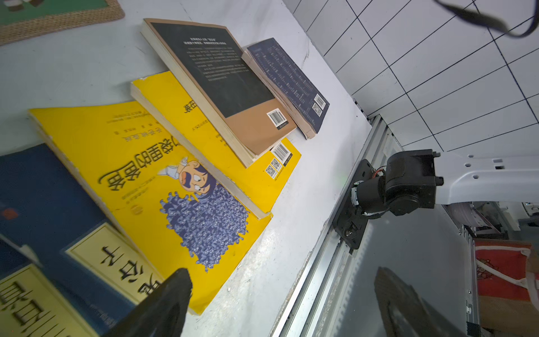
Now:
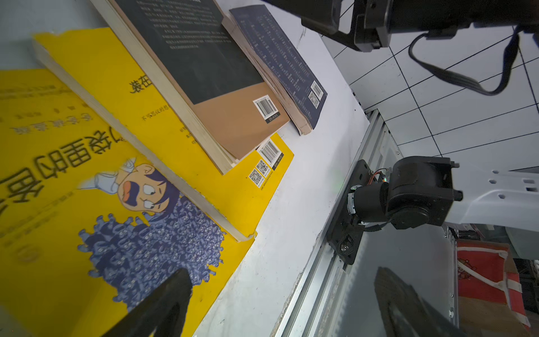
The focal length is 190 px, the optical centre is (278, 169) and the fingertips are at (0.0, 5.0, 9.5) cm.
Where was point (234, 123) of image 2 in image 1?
[253, 130]
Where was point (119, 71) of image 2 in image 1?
[177, 99]
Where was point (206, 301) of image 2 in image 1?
[237, 256]
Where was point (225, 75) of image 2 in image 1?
[246, 96]
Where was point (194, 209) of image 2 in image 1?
[226, 193]
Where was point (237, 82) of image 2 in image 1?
[254, 100]
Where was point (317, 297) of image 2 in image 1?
[326, 274]
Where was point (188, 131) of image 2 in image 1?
[221, 137]
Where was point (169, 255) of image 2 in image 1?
[212, 222]
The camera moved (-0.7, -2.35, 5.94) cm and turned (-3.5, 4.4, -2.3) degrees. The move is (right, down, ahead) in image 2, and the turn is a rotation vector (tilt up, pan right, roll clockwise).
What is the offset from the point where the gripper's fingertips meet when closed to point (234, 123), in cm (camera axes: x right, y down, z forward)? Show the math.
Same point in image 1: (253, 130)
Lens distortion: small
With the camera's turn undone = (253, 130) rotated by (3.5, -4.4, 2.3) degrees = (239, 116)
Shift in y = 116 - 123 = -7 px, too small to triangulate
Depth by eye ~ 20.0 cm
Right of the camera ~ -4.6 cm
Down from the camera ~ -4.5 cm
Offset = (right, down, depth) - fingertips = (-4.6, -4.5, 20.0) - (0.0, 5.0, 9.5) = (-4.6, -9.5, 10.5) cm
Would closing now pinch that exact spot? no
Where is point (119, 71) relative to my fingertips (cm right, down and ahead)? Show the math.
Same point in image 1: (177, 99)
Lens distortion: small
With the camera's turn undone = (177, 99) rotated by (3.5, -4.4, 2.3) degrees = (158, 77)
Shift in x = 158 - 119 = 39 px
Pixels from centre = 158 - 278 = -120 px
Depth = (focal length * move right - pixels from centre * move ahead) / shift = (190 * (-0.7) - (-120) * 5.94) / 39 = (-133 - (-712.8)) / 39 = 579.8 / 39 = 14.9 cm
Right of the camera ~ -12.6 cm
Down from the camera ~ -7.2 cm
Offset = (right, down, depth) - fingertips = (-12.6, -7.2, 14.9) - (0.0, 5.0, 9.5) = (-12.6, -12.2, 5.4) cm
Would closing now pinch that exact spot? no
